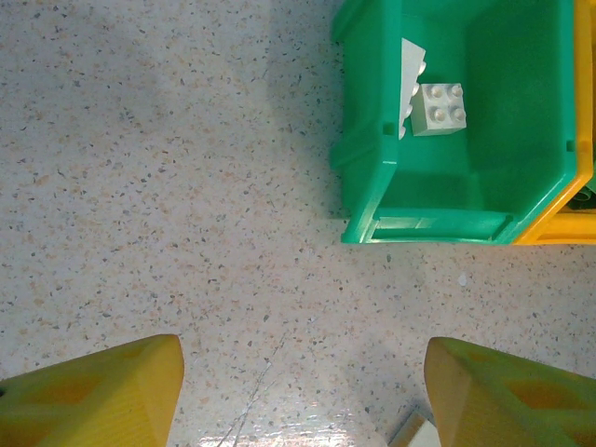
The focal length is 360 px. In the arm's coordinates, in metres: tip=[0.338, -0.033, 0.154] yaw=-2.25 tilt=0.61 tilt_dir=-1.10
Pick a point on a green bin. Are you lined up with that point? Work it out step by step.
Green bin: pixel (477, 183)
Spot straight below the gripper: (241, 294)
Offset right in the image ≈ 0.171 m
Offset up in the image ≈ 0.078 m
Image right, in the arm's axes = (cos(yaw), sin(yaw)) = (cos(-2.25), sin(-2.25)) = (-0.628, -0.778)
Image up, in the arm's axes = (-sin(yaw), cos(yaw)) = (0.778, -0.628)
Move = offset right * image right + offset up * image up = 0.171 * (-0.628, -0.778) + 0.078 * (0.778, -0.628) = (-0.047, -0.182) m
Target = tip + move = (0.338, -0.033) + (-0.047, -0.182) = (0.291, -0.215) m
Length of the move = sqrt((-0.047)^2 + (-0.182)^2) = 0.188 m
Lined up (within 0.02 m)? 0.188 >= 0.02, so no
